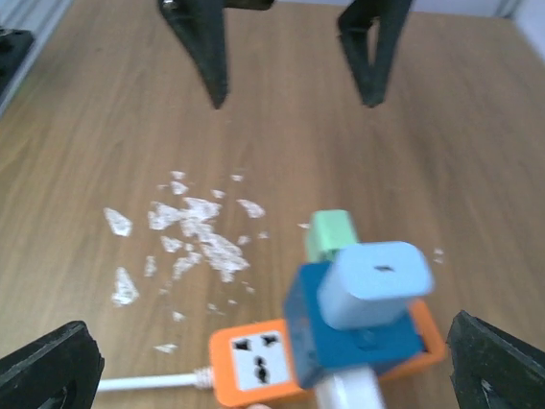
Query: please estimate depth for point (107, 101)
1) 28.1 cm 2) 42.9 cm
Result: 2
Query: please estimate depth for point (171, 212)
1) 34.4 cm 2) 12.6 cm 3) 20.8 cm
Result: 1
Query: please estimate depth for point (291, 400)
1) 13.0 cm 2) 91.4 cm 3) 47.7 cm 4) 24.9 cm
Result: 4
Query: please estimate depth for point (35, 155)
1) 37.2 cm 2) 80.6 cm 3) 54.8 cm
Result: 1
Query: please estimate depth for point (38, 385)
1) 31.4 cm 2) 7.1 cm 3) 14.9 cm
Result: 2
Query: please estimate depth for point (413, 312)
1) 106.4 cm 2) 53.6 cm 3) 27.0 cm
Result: 3
